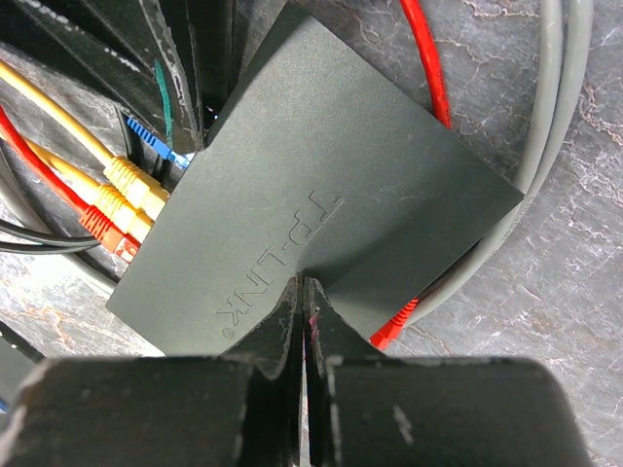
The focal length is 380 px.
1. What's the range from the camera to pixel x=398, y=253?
approx. 14.0 cm
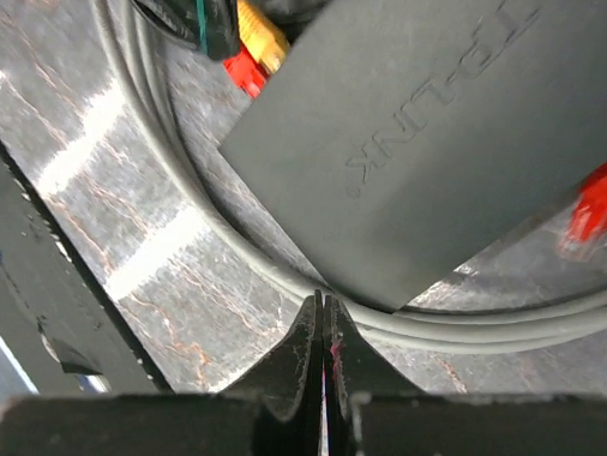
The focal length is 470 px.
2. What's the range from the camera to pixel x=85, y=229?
approx. 29.4 cm
